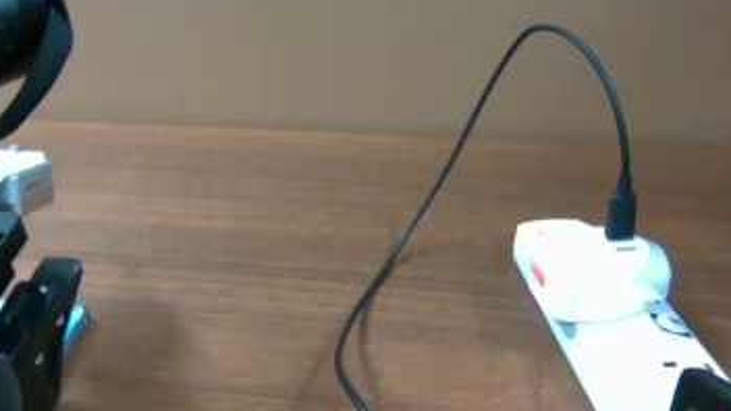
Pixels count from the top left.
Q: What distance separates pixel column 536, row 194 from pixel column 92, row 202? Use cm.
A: 34.9 centimeters
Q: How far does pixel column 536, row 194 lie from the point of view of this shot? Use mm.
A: 541 millimeters
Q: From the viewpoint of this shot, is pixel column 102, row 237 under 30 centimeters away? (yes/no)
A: no
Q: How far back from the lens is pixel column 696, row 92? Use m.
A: 0.612 meters
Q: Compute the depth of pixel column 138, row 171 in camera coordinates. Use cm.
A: 56.6 centimeters
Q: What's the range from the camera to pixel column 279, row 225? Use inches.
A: 19.4 inches
